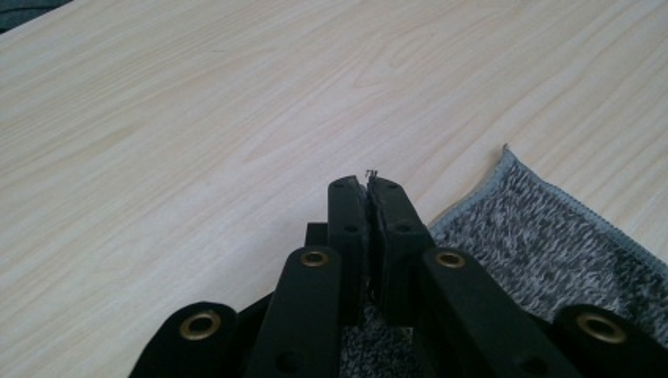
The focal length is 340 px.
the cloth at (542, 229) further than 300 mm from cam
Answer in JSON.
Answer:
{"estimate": false}
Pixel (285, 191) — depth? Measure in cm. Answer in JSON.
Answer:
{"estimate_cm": 17.0}
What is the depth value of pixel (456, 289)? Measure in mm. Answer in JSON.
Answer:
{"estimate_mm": 65}
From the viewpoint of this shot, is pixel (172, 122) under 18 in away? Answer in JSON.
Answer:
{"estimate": true}
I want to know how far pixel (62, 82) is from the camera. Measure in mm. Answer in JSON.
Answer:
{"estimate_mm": 198}
